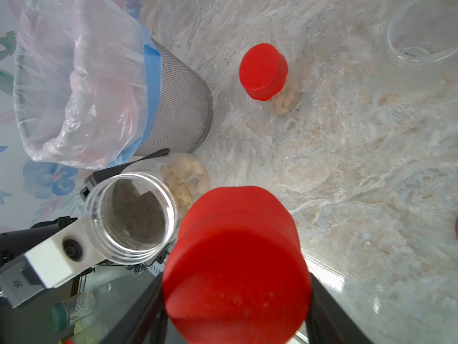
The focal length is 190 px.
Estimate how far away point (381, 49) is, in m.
0.32
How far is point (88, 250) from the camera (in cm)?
16.2
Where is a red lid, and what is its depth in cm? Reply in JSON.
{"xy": [264, 66], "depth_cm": 27.8}
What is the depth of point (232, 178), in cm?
45.2
